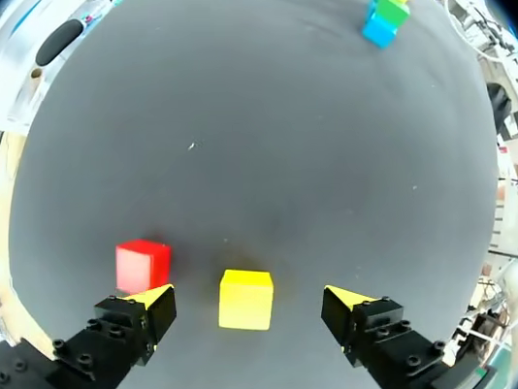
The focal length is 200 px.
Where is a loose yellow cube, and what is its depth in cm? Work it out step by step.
Pixel: (245, 302)
Endpoints: (219, 298), (273, 301)
Size in the image = √((273 - 219)² + (301 - 298)²) = 54 px
Actual size ≈ 3.0 cm
Depth = focal length × actual size / size in the image = 200 × 3.0 / 54 = 11.1 cm
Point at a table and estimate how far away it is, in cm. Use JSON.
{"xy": [268, 151], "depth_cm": 13.7}
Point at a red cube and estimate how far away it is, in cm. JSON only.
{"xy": [143, 264], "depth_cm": 11.0}
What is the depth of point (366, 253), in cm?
13.9
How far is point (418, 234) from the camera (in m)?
0.137
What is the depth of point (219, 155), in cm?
13.7
